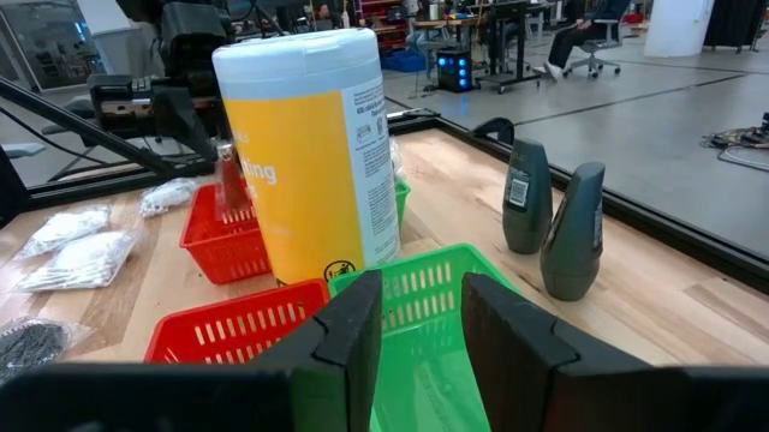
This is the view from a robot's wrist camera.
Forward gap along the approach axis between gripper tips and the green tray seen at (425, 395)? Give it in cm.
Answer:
9.8
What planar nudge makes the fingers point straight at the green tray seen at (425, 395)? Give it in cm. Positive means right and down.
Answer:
(+1.5, +14.0)
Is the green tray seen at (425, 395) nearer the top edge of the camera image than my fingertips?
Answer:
no
